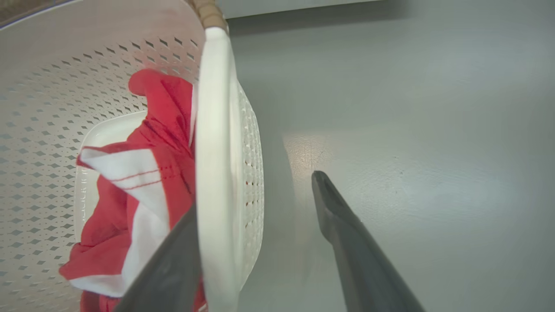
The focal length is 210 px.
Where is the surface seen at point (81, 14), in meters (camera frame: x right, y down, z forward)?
(-0.140, -0.113, 0.144)

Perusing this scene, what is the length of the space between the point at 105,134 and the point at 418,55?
1.128ft

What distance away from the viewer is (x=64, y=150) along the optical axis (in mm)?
231

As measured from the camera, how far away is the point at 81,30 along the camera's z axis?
0.154m

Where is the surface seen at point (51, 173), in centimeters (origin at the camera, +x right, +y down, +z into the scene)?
(-24.2, 0.2, 22.0)

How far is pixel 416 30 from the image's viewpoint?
0.199 meters

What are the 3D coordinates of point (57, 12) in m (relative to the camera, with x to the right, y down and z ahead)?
(-0.157, -0.114, 0.141)

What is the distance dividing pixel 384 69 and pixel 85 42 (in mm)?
258

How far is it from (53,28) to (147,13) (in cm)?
7.7

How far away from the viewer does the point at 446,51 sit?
190 mm

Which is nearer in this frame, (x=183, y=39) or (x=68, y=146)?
(x=183, y=39)

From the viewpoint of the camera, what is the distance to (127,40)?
0.164 m

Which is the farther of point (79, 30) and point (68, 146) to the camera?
point (68, 146)

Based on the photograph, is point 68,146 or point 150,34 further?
point 68,146

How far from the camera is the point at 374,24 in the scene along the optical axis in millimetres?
209

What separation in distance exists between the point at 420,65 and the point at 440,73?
18 mm

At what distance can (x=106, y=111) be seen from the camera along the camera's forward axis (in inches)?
9.30

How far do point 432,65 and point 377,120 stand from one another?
70 millimetres

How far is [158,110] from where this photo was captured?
0.155 m

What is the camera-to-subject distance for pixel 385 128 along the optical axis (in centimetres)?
19.4
